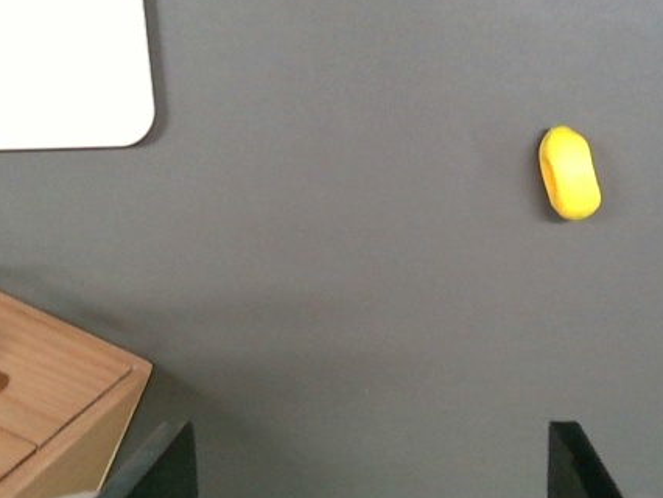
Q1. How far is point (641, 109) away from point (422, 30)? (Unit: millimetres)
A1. approx 215 mm

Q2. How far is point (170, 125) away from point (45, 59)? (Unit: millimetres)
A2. approx 126 mm

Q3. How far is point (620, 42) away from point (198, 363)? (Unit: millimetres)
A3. approx 506 mm

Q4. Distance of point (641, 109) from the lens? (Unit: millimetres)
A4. About 518 mm from the camera.

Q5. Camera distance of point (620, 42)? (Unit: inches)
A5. Roughly 20.0 in.

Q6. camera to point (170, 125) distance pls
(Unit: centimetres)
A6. Somewhere near 57.4 cm.

